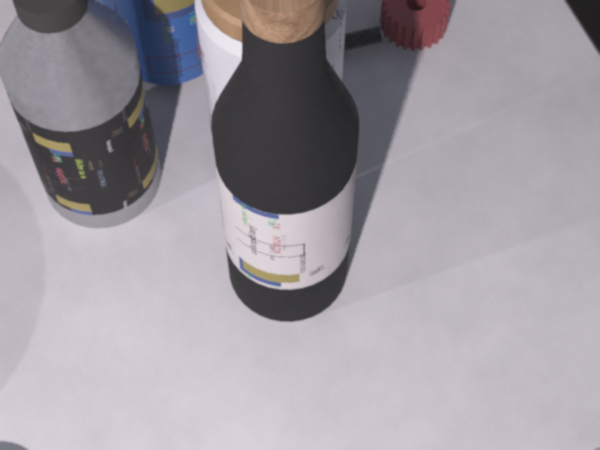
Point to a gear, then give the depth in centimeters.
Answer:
[414,22], 66.0 centimeters

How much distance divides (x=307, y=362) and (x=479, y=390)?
0.084 m

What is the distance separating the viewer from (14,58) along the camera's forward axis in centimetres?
52.0

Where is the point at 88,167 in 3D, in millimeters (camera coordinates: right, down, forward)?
(-99, -27, 568)

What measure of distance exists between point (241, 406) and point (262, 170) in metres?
0.153

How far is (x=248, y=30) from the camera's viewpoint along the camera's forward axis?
1.384ft

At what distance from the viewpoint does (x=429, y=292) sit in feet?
1.995

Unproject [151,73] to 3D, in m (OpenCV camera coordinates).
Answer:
(-0.079, -0.081, 0.647)

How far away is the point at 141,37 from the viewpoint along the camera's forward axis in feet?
2.033

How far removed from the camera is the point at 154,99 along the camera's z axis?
25.96 inches

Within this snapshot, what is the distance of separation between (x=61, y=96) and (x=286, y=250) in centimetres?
11.6

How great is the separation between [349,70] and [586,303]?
180mm

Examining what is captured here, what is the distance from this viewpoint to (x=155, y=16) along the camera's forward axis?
1.974ft

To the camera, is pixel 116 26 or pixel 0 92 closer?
pixel 116 26

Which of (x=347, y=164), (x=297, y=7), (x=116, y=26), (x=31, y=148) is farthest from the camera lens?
(x=31, y=148)

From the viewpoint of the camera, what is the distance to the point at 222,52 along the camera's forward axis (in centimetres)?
52.1

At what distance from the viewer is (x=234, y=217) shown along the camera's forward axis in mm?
521
